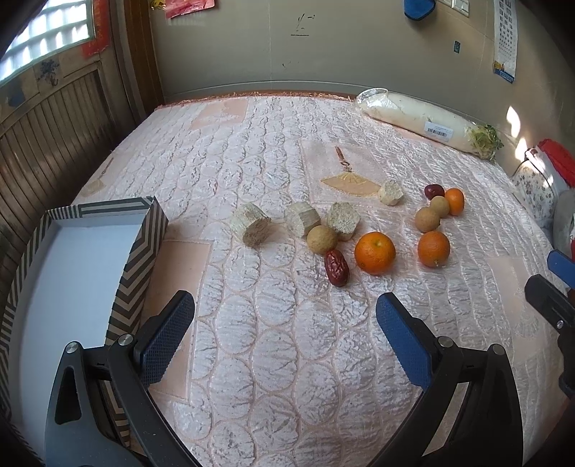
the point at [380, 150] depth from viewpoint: 0.294 m
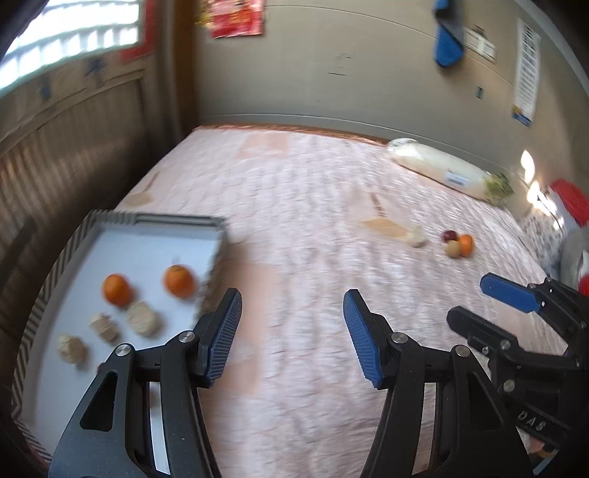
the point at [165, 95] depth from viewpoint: 0.498 m
